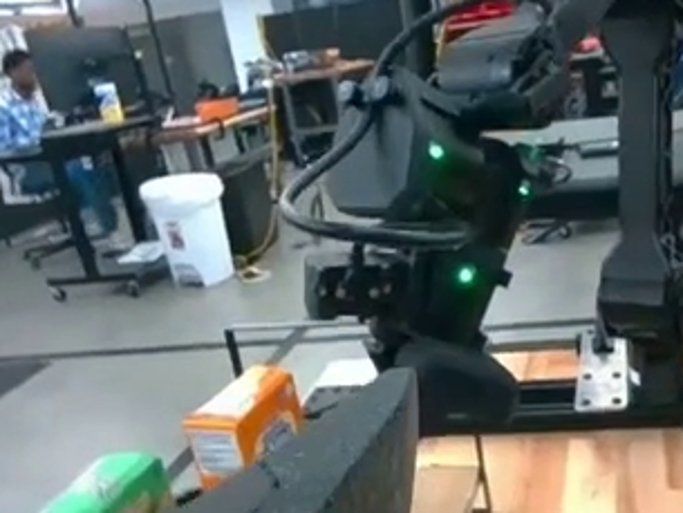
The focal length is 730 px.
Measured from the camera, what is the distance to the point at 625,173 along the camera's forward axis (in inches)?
23.25

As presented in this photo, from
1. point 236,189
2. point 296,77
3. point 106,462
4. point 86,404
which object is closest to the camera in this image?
point 106,462

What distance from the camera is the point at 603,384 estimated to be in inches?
27.30

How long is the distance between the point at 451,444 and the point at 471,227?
353mm

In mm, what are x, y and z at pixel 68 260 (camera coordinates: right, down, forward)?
(-1789, 36, 5326)

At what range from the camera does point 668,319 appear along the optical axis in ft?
1.960

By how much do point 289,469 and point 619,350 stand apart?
74.5 cm

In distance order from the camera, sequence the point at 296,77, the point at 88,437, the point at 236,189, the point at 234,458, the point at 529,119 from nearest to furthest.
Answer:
the point at 529,119 → the point at 234,458 → the point at 88,437 → the point at 236,189 → the point at 296,77

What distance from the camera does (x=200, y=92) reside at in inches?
213.65

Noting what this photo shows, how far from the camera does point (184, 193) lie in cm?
422.7

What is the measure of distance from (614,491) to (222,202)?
13.513 ft

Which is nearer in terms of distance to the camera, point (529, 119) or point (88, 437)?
point (529, 119)

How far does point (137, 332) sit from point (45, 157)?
3.981 feet

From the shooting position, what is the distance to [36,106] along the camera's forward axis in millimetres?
4820

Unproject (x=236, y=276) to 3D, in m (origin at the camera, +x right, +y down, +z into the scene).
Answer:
(-0.582, 0.120, 4.409)

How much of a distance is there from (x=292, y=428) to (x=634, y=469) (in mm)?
296

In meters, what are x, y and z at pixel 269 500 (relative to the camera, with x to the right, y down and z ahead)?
(-0.006, 0.022, 0.068)

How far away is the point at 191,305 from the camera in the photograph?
4.075 m

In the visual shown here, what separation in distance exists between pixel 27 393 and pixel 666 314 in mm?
3253

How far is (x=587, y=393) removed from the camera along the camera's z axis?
27.12 inches

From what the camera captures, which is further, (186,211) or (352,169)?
(186,211)

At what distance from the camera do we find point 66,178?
4449 millimetres
